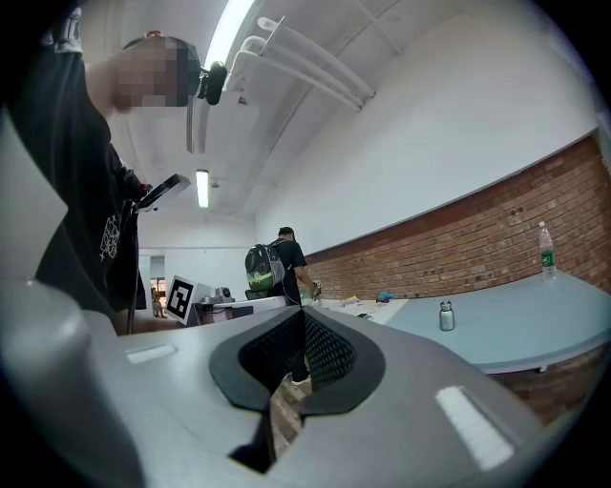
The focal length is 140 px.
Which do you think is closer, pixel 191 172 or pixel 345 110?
pixel 345 110

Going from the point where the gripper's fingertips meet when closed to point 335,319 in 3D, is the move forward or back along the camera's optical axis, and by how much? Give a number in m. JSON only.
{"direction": "back", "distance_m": 0.023}

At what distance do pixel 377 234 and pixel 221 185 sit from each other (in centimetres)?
312.2

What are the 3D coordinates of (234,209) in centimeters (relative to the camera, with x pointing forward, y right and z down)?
(377.2, -200.0, -90.4)

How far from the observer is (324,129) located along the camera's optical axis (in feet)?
5.566

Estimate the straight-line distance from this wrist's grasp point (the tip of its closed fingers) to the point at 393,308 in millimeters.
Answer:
1184

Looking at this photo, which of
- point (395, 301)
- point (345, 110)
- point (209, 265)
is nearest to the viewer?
point (395, 301)

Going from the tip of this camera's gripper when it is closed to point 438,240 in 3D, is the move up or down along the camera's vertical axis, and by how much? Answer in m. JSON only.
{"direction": "up", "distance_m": 0.057}

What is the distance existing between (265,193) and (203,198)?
139.2 centimetres

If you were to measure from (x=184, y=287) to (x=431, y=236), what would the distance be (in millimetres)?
1390

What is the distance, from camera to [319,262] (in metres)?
2.047

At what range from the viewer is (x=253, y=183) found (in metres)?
2.806

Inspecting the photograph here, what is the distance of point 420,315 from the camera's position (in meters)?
0.689

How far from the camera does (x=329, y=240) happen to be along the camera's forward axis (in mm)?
1686

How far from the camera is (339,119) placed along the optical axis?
1.463 m

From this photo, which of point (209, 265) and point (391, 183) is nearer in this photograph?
point (391, 183)

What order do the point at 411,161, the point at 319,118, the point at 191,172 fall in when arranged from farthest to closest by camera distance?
1. the point at 191,172
2. the point at 319,118
3. the point at 411,161

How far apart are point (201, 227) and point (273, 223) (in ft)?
7.119

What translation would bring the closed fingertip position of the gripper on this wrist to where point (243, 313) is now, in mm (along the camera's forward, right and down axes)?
(75, -80, 49)

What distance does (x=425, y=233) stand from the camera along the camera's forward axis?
3.129ft

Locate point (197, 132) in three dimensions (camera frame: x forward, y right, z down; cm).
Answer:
(117.7, -124.1, -125.6)

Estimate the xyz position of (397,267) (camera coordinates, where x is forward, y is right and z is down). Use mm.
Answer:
(1149, 824, 234)

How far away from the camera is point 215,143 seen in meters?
1.373

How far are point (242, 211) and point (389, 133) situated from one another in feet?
12.728

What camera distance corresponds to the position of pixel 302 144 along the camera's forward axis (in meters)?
2.037

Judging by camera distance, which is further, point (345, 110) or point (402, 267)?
point (345, 110)

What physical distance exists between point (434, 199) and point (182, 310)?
1323 millimetres
